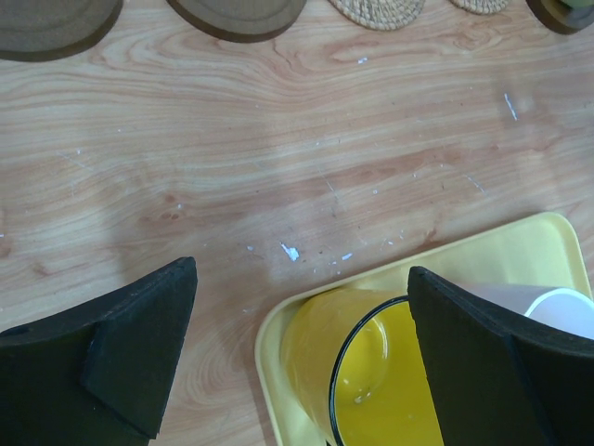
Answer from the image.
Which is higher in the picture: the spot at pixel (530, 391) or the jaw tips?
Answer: The jaw tips.
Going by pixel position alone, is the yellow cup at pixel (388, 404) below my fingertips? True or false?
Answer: True.
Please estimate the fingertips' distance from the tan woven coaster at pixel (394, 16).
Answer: 24.4 cm.
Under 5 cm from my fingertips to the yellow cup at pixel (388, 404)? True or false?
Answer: False.
